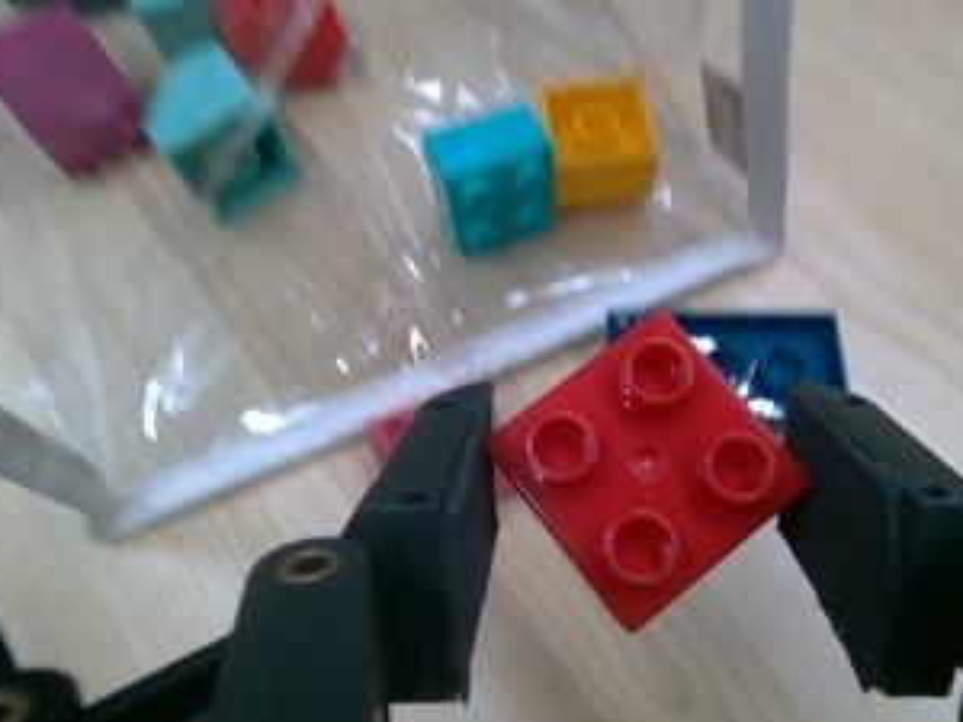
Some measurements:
For a two-finger grasp, how wide is the glossy turquoise studded brick seen at (x=489, y=152)? (in centimeters)
3.1 cm
